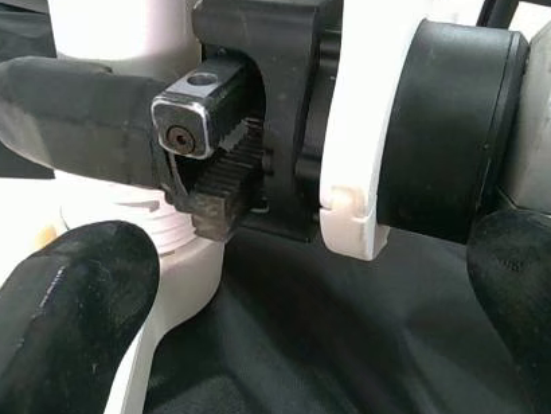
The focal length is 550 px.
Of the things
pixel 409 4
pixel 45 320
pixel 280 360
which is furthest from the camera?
pixel 280 360

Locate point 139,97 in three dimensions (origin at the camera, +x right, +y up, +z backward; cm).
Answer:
(-2.7, 2.2, -10.8)

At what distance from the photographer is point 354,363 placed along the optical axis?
6.78 inches

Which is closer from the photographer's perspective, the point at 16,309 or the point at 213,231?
the point at 16,309

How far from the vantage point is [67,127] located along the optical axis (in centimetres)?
11.3

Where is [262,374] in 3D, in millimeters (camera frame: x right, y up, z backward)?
(-4, -51, -166)

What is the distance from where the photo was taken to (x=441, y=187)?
9.9 centimetres

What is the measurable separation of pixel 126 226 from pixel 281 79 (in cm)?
3.8

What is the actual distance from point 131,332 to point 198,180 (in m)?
0.033

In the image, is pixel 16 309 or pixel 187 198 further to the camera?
pixel 187 198

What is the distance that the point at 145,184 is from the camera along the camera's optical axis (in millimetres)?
113

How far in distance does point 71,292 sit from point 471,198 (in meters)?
0.069

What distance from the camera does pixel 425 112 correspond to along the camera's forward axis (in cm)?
9.6

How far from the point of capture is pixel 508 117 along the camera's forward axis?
0.311ft

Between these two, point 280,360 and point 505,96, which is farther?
point 280,360

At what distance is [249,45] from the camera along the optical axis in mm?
100

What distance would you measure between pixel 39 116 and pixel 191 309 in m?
0.084

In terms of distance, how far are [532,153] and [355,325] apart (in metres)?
0.107

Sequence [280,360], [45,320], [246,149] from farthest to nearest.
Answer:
[280,360] → [246,149] → [45,320]

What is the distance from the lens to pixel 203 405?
0.157 m

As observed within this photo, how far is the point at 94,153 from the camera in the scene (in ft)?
0.375

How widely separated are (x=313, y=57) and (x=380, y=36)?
0.012m

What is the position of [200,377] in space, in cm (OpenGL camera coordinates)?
(-2.2, -5.1, -16.3)
